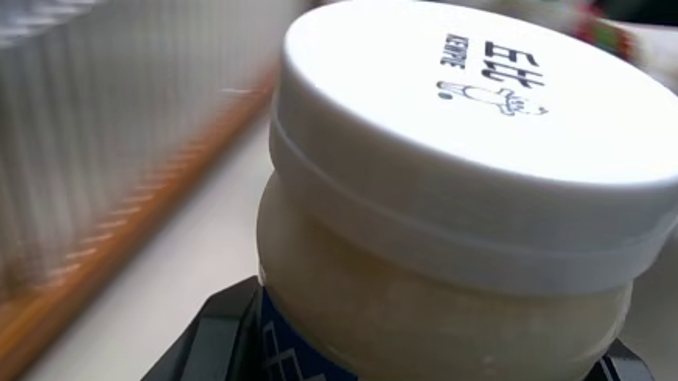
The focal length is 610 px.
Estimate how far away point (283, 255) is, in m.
0.07
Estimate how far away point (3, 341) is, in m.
0.16
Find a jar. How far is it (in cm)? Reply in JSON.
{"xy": [481, 179], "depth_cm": 5.7}
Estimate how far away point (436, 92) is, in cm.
6.8
